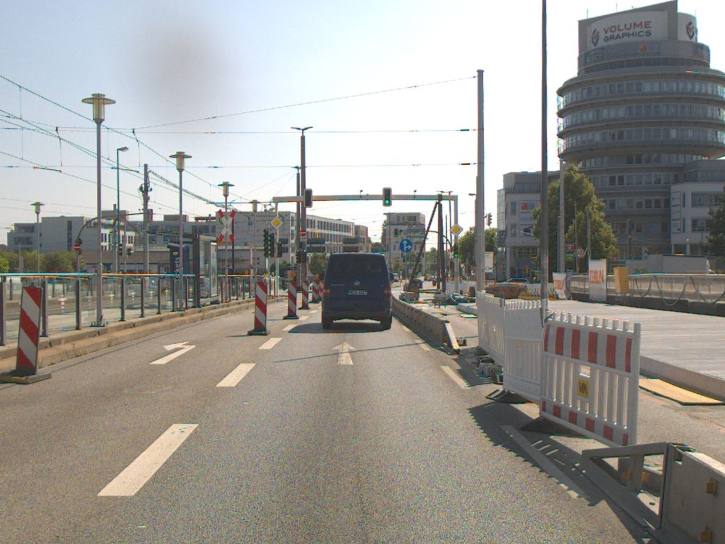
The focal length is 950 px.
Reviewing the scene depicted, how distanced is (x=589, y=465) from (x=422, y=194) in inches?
1944

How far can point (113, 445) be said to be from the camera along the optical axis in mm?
8185

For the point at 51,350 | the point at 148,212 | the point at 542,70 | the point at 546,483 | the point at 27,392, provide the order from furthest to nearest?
the point at 148,212 > the point at 542,70 > the point at 51,350 > the point at 27,392 > the point at 546,483

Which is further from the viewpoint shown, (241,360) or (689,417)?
(241,360)

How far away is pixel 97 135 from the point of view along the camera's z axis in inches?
759

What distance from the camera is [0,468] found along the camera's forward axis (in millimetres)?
7186

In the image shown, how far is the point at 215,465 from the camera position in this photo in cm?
732

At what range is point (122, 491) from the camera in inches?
255

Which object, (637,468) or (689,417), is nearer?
(637,468)

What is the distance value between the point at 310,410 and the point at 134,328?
12.1m

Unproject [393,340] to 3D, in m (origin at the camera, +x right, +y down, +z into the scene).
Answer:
(0.68, 1.41, 20.53)

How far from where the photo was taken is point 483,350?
57.4 ft

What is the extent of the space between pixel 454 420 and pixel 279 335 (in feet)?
41.9

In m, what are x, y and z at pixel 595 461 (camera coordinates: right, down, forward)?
(1.82, 1.40, 7.42)

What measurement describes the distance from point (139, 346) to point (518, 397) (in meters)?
9.74

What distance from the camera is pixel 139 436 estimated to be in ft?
28.3

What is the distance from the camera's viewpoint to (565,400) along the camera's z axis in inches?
345

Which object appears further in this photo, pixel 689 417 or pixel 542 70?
pixel 542 70

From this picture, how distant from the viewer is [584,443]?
336 inches

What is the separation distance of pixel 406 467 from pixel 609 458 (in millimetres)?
1627

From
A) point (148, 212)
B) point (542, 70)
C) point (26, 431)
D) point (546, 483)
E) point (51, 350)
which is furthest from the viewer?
point (148, 212)

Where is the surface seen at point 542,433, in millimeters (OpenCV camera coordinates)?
(1680, 1439, 8912)

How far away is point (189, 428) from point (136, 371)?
18.0 ft
